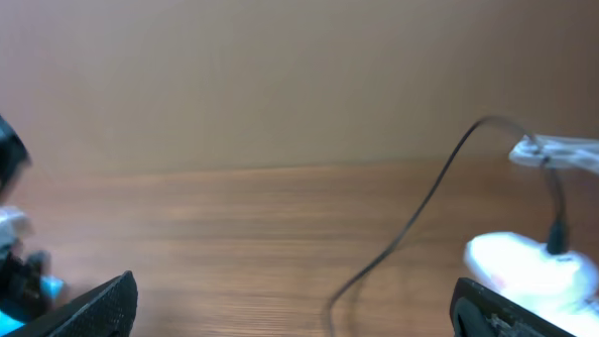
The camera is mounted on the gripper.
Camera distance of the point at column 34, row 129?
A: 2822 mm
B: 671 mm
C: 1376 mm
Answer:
B
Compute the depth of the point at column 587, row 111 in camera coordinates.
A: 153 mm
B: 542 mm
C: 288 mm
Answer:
B
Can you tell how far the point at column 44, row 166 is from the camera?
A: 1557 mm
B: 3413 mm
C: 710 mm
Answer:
C
